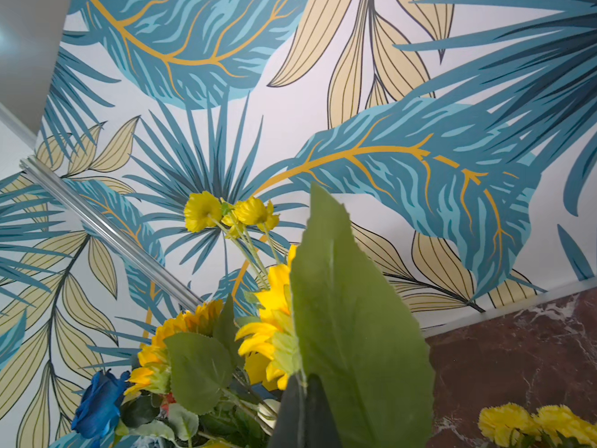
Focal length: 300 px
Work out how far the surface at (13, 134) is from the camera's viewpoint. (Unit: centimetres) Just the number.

94.9

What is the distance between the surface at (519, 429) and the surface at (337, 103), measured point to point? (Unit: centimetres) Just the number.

50.4

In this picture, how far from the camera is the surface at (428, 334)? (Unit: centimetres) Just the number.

67.6

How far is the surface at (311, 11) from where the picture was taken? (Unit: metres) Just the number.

0.447

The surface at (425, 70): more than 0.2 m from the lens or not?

yes

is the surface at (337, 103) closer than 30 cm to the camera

no

